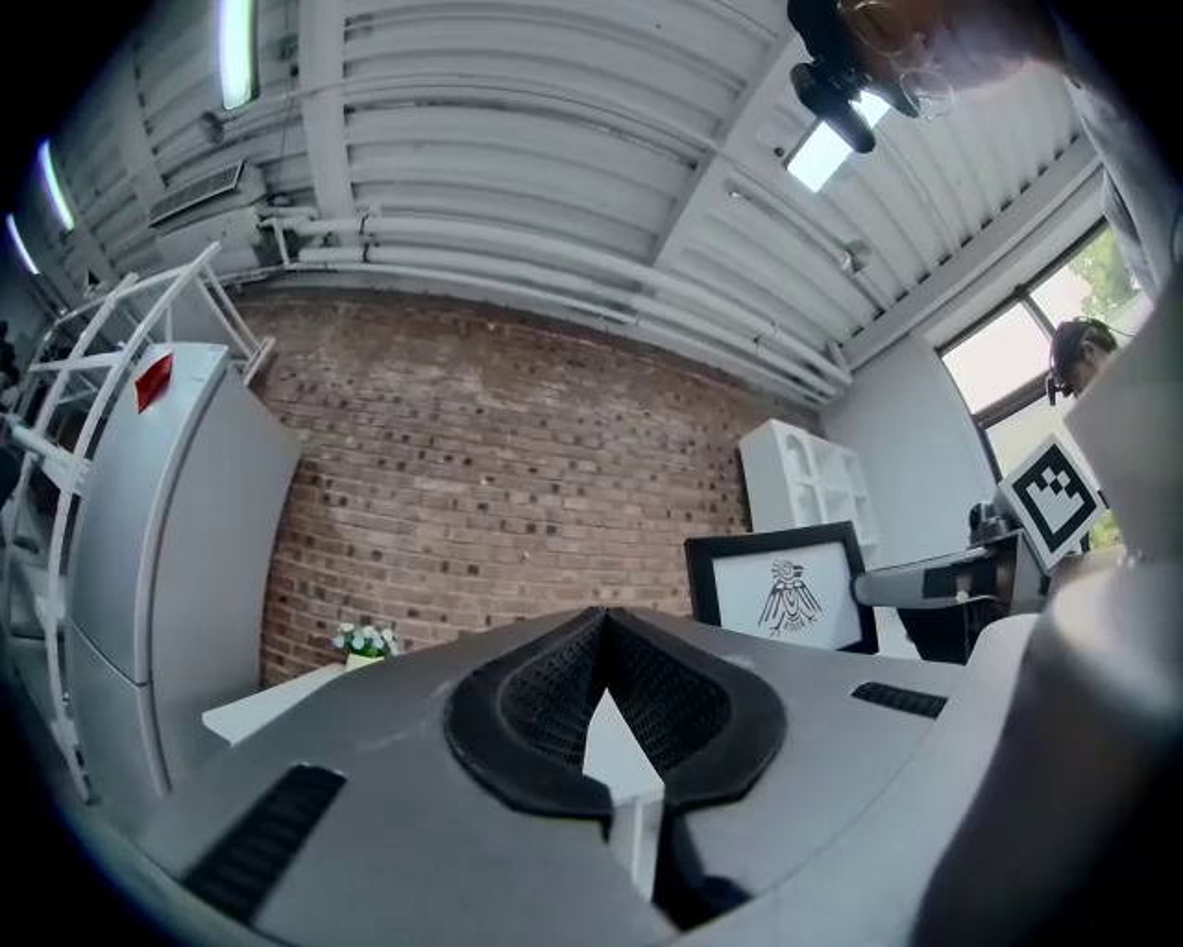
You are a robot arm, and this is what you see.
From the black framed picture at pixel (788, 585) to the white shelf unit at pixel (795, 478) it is 131.3cm.
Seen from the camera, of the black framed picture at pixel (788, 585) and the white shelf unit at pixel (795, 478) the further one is the white shelf unit.
